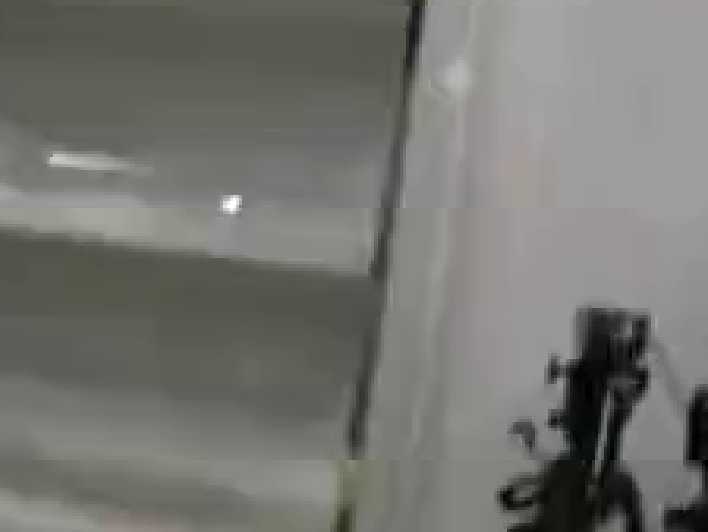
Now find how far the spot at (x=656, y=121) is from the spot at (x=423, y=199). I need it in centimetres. ~31.0 cm
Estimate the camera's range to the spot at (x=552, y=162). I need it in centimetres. ~116.8 cm
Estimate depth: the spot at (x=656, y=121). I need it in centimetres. ~115.8 cm
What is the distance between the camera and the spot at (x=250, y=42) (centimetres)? ~124.5 cm
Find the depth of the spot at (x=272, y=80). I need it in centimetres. ~123.2 cm
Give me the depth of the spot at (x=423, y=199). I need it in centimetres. ~101.8 cm
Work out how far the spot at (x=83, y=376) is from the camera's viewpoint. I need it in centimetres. ~124.4 cm
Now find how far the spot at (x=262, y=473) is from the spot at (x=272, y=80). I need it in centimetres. ~45.5 cm
